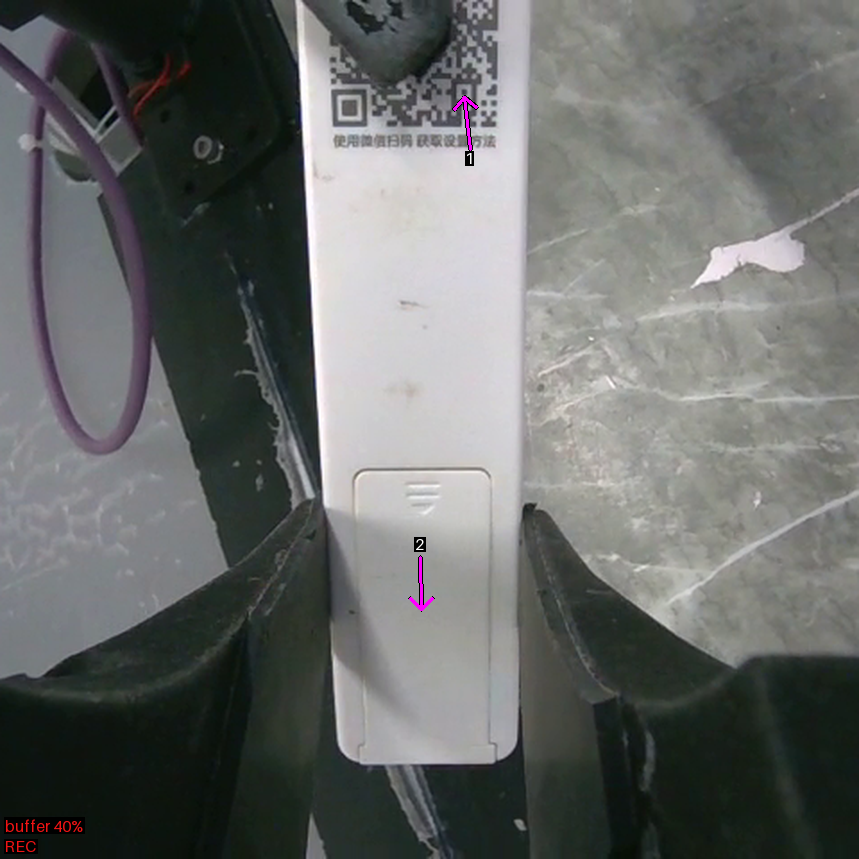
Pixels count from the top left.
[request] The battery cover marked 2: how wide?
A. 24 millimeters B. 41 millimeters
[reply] A
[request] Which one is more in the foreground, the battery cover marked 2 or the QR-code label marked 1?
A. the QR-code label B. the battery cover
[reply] A
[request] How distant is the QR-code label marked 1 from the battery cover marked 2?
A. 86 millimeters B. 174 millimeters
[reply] A
